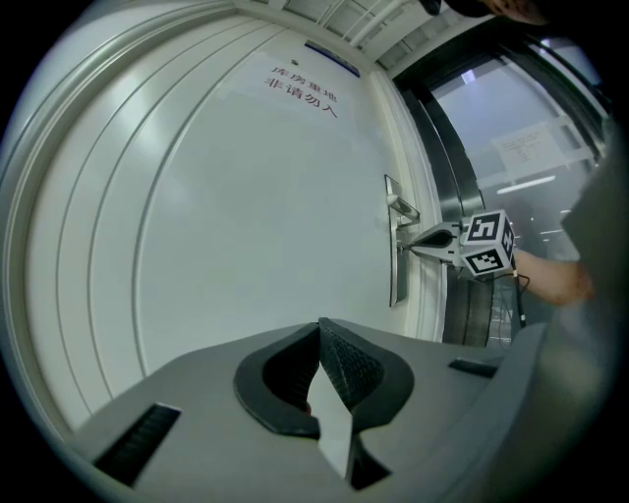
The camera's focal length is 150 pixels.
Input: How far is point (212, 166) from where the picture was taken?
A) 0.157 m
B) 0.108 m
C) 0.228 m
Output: A) 0.157 m
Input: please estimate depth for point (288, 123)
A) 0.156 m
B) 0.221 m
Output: B) 0.221 m
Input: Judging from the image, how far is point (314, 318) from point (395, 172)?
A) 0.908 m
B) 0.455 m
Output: B) 0.455 m
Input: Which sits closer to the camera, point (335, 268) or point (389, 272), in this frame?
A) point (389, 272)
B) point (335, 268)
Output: B) point (335, 268)
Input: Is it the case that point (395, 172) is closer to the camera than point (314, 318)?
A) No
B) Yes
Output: A) No
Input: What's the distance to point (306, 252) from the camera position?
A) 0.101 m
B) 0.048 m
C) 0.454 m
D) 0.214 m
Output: D) 0.214 m
